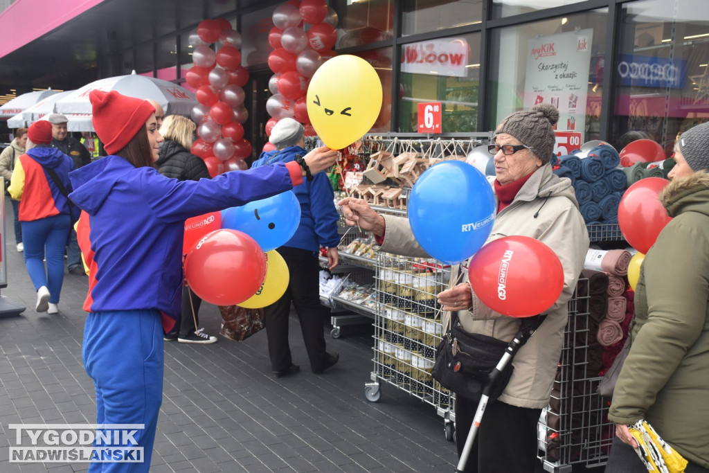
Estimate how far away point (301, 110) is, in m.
7.90
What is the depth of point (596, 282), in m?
3.67
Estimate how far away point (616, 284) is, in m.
3.76
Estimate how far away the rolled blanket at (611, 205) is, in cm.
405.1
